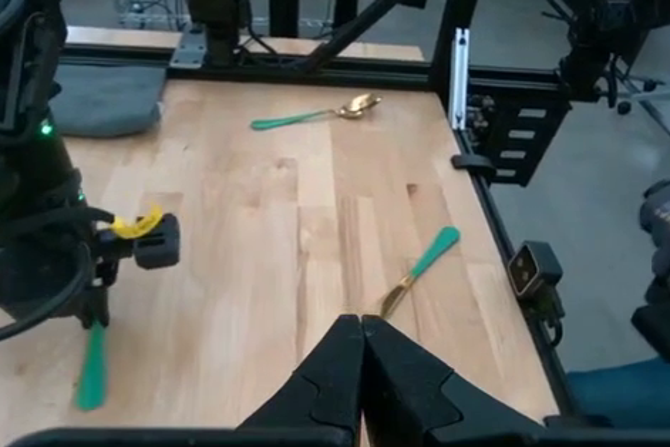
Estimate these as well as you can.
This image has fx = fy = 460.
- Relative to the gripper, how far over to the left or right is the slim green handle seen at <444, 241> (millimeters)?
= 138 to the right
